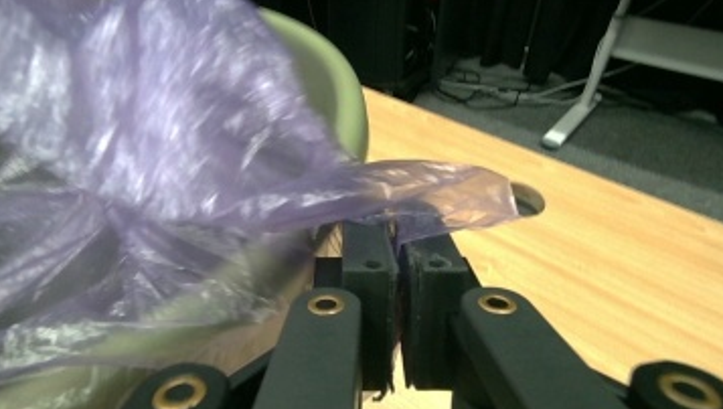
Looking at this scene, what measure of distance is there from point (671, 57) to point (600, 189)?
1542 mm

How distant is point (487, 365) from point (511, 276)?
0.29 metres

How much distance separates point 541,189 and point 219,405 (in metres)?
0.41

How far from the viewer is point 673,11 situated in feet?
5.22

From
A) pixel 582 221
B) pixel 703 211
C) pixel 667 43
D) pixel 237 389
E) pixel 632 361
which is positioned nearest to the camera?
pixel 237 389

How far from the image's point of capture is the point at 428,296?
0.08m

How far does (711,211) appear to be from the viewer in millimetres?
1375

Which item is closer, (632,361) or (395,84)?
(632,361)

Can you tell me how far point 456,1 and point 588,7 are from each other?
619 mm

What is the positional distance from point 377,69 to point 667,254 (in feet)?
4.72

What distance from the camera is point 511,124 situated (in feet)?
5.67

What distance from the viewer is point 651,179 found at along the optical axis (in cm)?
148.9

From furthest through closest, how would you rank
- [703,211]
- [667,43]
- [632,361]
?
[667,43], [703,211], [632,361]

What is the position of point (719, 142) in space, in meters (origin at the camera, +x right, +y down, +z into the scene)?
(1.328, -0.230, 1.661)

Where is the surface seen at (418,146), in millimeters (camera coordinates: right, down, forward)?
(60, -61, 468)

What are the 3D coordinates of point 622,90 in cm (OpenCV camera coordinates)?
(109.1, -47.9, 185.8)

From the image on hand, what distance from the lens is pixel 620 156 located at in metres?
1.58

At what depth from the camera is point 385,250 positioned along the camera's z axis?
0.278ft

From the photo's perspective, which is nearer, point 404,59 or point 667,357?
point 667,357

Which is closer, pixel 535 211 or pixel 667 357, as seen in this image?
pixel 667 357

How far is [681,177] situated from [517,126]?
1.835 feet

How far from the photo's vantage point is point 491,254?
0.35 m

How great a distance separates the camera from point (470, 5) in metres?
1.97
